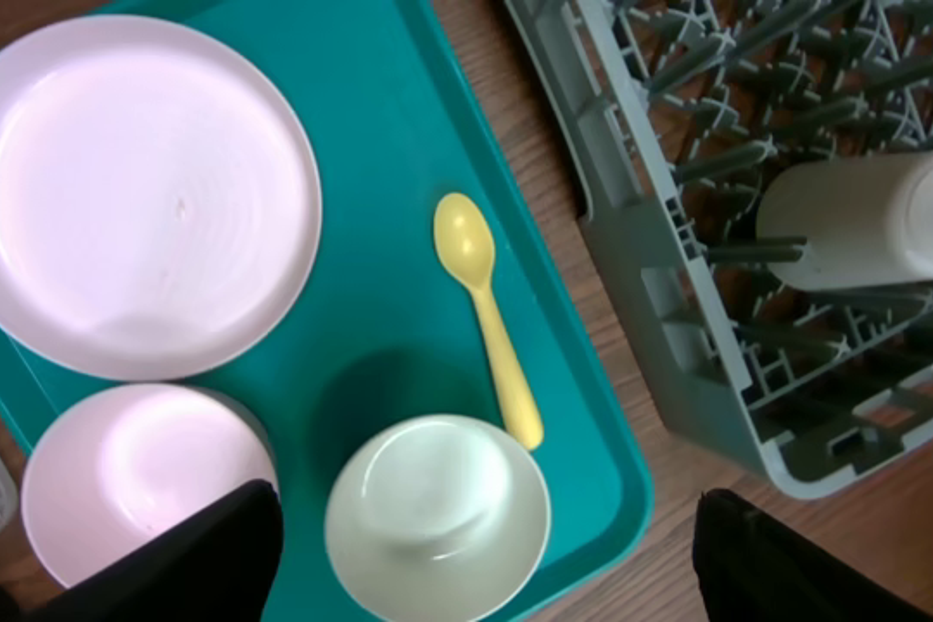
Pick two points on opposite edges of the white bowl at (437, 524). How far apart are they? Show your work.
Actual span ≈ 12.0 cm
Opposite edges: (327, 518), (550, 518)
Span in the image = 550 - 327 = 223 px
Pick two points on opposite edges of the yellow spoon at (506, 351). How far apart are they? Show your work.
Actual span ≈ 15.6 cm
Opposite edges: (446, 197), (541, 440)
Span in the image = √((541 - 446)² + (440 - 197)²) = 261 px
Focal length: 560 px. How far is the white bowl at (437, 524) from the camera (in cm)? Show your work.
Depth = focal length × actual span / span in the image = 560 × 12.0 / 223 = 30.1 cm
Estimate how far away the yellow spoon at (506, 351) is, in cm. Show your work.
Depth = focal length × actual span / span in the image = 560 × 15.6 / 261 = 33.5 cm
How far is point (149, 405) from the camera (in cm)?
29.6
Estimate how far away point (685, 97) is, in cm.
33.9
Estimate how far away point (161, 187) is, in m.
0.31
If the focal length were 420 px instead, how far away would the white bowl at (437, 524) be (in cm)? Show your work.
Depth = focal length × actual span / span in the image = 420 × 12.0 / 223 = 22.6 cm
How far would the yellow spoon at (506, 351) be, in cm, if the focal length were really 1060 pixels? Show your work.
Depth = focal length × actual span / span in the image = 1060 × 15.6 / 261 = 63.4 cm
